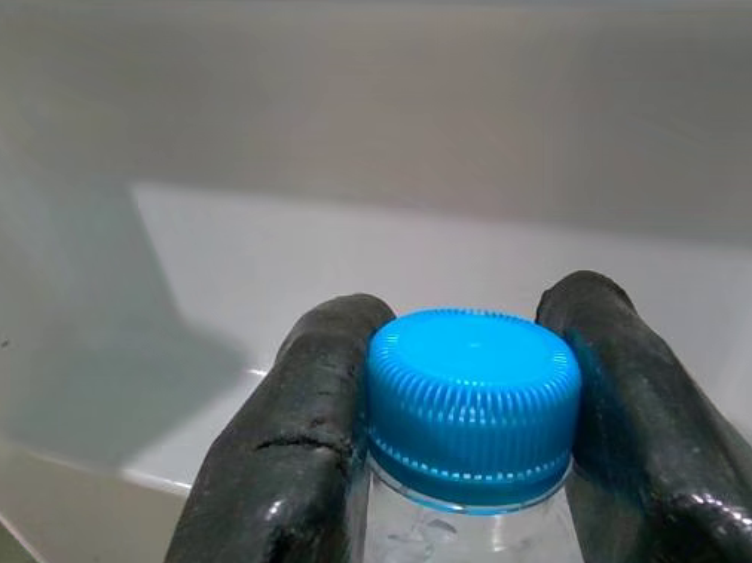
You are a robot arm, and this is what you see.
Before the grasp: does the blue cap located at (474, 391) fit within a 1.3 cm grip aperture?
A: Yes B: No
Answer:
B
What distance separates the bottle located at (434, 456) from the camera?
A: 6.9 cm B: 3.9 cm
Answer:
A
Tell me the distance from the viewpoint to the blue cap located at (474, 391).
A: 6.8 cm B: 10.2 cm
Answer:
A
